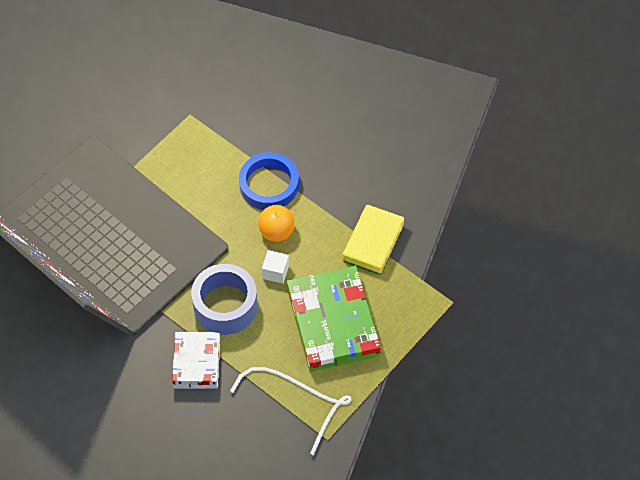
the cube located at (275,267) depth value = 2.7 m
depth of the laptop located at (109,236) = 2.7 m
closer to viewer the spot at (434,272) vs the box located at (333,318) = The box located at (333,318)
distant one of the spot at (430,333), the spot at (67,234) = The spot at (430,333)
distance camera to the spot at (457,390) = 3.4 m
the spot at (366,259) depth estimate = 2.7 m
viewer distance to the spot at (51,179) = 2.8 m
